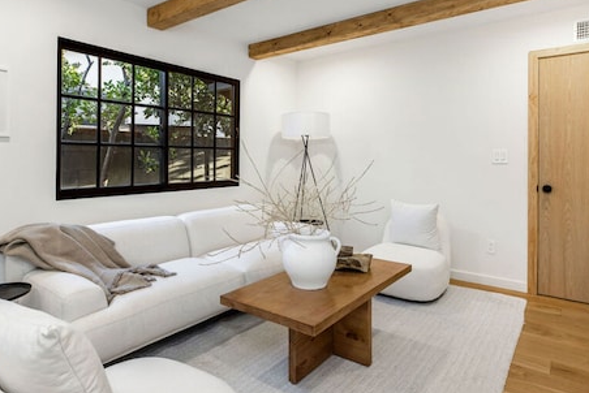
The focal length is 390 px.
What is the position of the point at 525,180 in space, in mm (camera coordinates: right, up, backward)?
(2052, 158, -3534)

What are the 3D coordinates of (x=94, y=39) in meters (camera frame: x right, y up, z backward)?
(-1.54, 1.21, -2.83)

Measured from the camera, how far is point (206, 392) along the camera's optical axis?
145 centimetres

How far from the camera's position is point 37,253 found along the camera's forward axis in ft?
7.45

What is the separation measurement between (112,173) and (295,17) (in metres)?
2.09

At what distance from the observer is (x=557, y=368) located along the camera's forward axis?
2.39 m

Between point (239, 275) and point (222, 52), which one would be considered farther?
point (222, 52)

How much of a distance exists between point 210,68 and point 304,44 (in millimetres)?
974

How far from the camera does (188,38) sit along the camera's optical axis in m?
3.55

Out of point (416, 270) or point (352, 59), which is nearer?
point (416, 270)

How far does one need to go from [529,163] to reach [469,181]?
1.72 ft

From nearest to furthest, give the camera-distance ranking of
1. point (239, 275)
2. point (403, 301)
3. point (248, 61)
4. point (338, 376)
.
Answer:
point (338, 376)
point (239, 275)
point (403, 301)
point (248, 61)

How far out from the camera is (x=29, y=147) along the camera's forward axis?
8.37 ft

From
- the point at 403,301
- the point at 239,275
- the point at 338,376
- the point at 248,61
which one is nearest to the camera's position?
the point at 338,376

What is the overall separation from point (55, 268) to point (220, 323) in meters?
1.18

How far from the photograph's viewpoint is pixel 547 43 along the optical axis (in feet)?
11.0

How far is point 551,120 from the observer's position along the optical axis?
339 centimetres

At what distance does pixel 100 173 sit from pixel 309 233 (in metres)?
1.80

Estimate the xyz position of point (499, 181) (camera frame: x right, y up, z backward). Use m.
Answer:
(1.89, 0.15, -3.67)

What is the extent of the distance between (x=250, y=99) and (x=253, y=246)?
6.05 feet

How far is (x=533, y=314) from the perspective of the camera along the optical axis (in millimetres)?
3155

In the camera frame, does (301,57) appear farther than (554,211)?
Yes

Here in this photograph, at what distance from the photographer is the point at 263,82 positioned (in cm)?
445
